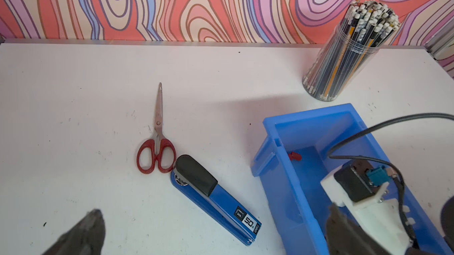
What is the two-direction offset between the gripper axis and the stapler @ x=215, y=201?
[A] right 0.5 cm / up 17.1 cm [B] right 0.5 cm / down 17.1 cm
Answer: [B] right 0.5 cm / down 17.1 cm
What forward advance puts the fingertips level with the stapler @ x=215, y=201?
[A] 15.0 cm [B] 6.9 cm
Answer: [A] 15.0 cm
